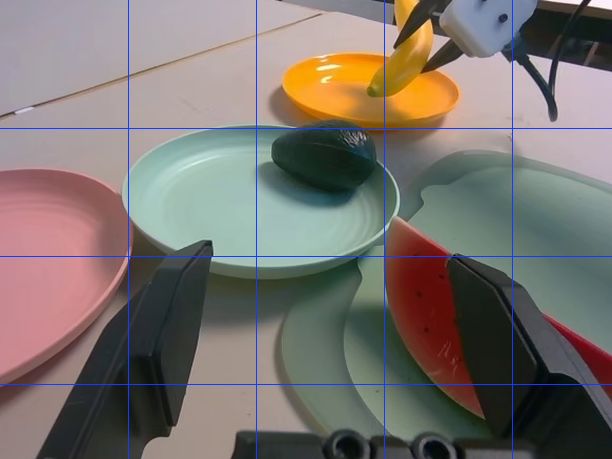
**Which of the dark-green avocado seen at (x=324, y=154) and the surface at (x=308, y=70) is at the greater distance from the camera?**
The surface at (x=308, y=70), I'd say.

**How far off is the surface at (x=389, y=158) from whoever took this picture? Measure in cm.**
The surface at (x=389, y=158) sits about 37.3 centimeters away.

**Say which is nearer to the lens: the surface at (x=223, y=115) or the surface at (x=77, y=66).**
Looks like the surface at (x=223, y=115).

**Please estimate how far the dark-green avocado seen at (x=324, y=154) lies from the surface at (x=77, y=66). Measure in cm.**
It's about 40.4 centimeters.

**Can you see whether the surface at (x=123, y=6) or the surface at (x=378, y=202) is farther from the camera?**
Looks like the surface at (x=123, y=6).

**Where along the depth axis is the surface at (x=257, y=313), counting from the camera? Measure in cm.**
23.0 centimeters, roughly.

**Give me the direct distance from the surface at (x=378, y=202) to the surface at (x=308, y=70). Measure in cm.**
27.4 centimeters or so.

